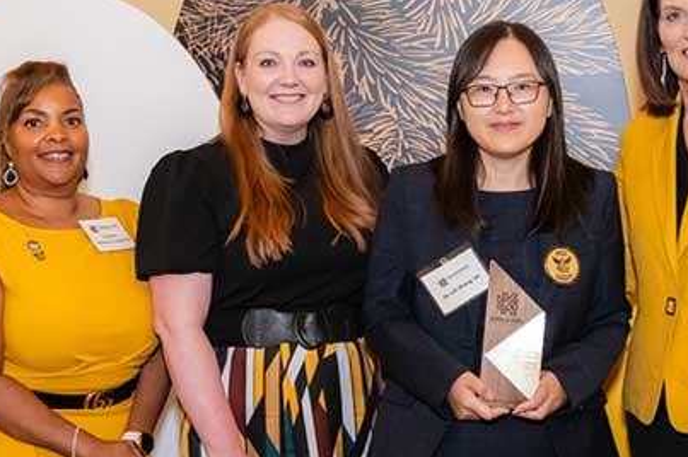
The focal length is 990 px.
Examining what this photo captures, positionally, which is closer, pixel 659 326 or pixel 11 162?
pixel 659 326

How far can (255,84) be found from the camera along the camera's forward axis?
7.12ft

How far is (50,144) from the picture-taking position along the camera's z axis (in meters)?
2.35

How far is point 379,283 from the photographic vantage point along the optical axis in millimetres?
2051

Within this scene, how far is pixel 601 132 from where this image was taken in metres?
2.79

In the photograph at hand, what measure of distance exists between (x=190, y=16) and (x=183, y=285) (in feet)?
4.15

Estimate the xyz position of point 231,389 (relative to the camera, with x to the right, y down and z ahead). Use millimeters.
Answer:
(-243, 348, 2127)

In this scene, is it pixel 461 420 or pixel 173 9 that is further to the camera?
pixel 173 9

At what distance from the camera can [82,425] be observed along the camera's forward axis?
7.56ft

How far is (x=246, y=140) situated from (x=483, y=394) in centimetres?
77

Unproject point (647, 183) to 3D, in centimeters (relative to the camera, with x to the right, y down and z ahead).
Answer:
(63, -9, 203)

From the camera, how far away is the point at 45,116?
2.40 meters

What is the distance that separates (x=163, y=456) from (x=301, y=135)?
3.48ft

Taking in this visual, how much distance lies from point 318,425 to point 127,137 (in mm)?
1015

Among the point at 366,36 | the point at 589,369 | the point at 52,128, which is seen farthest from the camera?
the point at 366,36

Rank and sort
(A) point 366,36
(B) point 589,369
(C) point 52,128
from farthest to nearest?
(A) point 366,36, (C) point 52,128, (B) point 589,369

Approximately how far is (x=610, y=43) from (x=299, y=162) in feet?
3.51

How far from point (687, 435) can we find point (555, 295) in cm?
38

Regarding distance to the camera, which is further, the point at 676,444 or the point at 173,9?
the point at 173,9

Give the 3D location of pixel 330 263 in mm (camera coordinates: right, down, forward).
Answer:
(-30, 77, 2162)

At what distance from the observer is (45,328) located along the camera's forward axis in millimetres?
2229

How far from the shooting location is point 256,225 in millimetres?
2109

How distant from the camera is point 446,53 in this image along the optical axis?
2.89m
